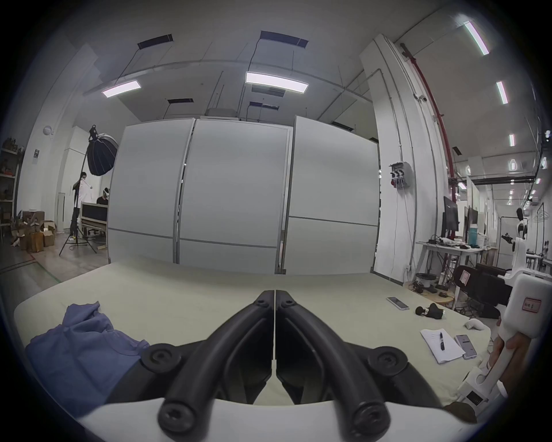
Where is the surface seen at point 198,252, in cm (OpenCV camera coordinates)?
(-72.9, 28.5, 140.5)

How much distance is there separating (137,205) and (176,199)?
1.524 feet

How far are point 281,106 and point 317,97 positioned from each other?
160.1 centimetres

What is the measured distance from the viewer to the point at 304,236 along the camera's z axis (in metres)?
1.580

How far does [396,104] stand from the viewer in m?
1.876

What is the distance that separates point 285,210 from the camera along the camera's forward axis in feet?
5.133

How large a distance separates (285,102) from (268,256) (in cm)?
641.6

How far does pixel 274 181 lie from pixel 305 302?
3.694 ft

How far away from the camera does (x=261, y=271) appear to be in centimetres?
152.7

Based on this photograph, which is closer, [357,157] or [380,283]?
[380,283]

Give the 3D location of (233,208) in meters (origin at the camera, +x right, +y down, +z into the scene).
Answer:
(-0.386, -0.119, 1.460)

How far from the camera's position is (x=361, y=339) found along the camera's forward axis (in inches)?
17.10

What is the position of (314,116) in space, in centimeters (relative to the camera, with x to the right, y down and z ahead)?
(169.3, -465.5, 616.8)

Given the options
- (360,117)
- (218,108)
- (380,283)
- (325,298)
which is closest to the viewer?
(325,298)

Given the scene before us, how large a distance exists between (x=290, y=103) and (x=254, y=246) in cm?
638.4

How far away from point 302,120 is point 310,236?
4.093 ft

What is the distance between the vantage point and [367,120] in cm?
523.1

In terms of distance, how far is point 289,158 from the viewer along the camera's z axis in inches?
61.43

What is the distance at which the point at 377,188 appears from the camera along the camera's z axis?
1.776 meters

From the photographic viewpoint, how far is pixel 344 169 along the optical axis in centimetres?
166.4

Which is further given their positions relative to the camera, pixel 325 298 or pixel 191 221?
pixel 191 221

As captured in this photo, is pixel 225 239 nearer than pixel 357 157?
Yes

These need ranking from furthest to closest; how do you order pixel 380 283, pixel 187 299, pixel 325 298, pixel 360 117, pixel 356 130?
pixel 356 130, pixel 360 117, pixel 380 283, pixel 325 298, pixel 187 299
